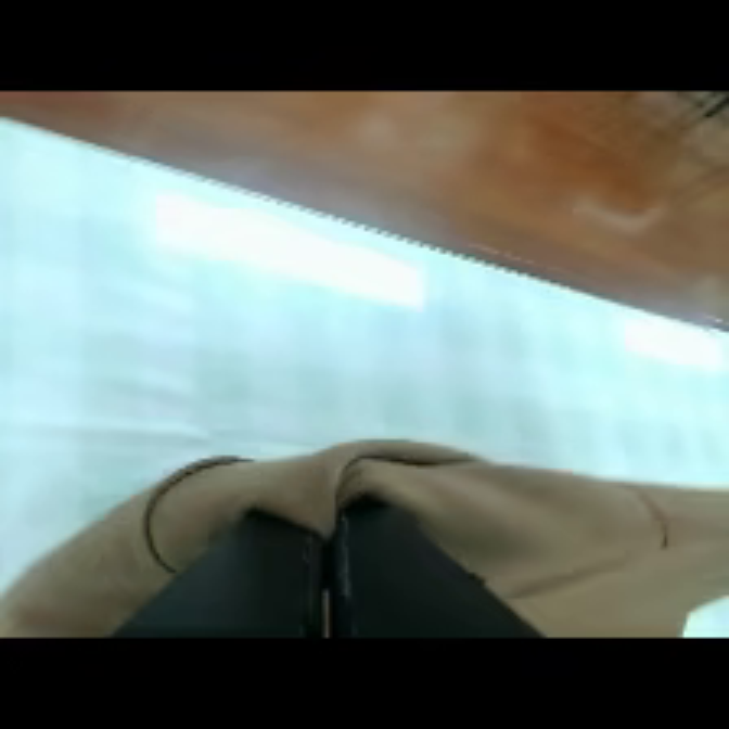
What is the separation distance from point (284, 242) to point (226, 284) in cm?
7.3

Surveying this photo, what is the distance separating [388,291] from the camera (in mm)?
651

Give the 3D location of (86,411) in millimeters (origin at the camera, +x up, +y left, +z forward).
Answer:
(-20, 147, 455)

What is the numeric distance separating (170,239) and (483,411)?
29.6 cm

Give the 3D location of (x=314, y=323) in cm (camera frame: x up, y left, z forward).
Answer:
(4.0, 1.9, 58.8)

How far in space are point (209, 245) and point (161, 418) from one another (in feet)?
0.47

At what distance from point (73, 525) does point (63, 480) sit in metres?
0.03

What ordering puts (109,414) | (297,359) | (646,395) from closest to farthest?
(109,414)
(297,359)
(646,395)

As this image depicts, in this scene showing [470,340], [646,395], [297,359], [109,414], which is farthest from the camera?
[646,395]

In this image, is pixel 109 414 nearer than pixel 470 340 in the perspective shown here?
Yes

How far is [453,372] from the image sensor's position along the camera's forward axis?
0.66m

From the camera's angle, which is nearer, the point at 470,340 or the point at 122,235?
the point at 122,235

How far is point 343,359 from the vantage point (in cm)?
59.0

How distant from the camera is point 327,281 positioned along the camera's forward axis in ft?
2.01

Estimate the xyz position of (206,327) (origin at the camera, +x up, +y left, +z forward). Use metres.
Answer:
(0.034, 0.090, 0.530)

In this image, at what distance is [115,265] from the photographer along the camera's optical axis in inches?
19.99

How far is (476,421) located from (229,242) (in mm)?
251

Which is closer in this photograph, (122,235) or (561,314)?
(122,235)

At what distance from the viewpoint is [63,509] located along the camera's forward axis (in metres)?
0.42

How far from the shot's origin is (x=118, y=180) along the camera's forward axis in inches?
21.02

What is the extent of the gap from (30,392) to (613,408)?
56.5 cm

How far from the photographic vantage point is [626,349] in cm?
84.1

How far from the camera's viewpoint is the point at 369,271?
64.6 centimetres
